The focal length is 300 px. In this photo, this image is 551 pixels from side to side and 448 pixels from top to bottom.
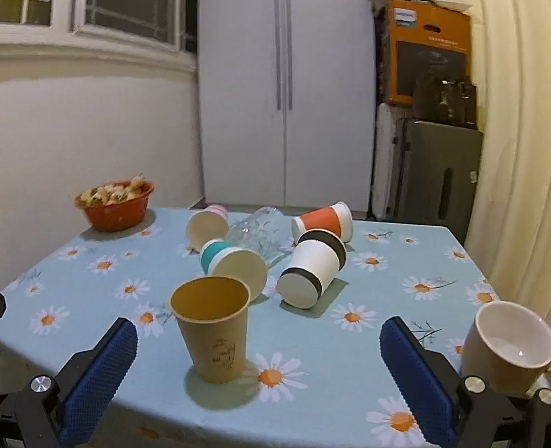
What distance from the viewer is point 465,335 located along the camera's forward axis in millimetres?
302

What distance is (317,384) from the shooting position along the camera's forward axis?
0.257 meters

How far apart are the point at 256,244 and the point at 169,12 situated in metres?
1.552

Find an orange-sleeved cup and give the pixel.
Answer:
(324, 221)

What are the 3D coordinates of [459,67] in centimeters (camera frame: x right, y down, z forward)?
(89.0, -75.2, 111.6)

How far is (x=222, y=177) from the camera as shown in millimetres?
1843

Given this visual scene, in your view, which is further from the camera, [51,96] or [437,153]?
[437,153]

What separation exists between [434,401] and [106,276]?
18.75 inches

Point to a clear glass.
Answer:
(260, 231)

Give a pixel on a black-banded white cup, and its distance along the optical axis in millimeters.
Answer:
[312,273], 351 millimeters

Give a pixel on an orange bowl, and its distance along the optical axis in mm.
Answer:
(114, 206), 535 mm

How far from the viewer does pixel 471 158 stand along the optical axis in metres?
1.073

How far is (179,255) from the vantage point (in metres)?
0.491

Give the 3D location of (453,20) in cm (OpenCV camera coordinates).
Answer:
(86.7, -97.9, 101.9)

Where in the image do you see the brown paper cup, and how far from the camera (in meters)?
(211, 328), 0.221 meters

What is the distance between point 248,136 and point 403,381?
1.742 meters

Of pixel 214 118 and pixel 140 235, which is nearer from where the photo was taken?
pixel 140 235

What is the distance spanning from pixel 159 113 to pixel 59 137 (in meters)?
0.659

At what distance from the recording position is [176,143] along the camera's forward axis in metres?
1.535

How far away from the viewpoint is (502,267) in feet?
3.053

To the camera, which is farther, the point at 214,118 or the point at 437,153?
the point at 214,118

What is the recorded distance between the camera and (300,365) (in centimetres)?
28.1

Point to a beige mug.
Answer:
(510, 347)
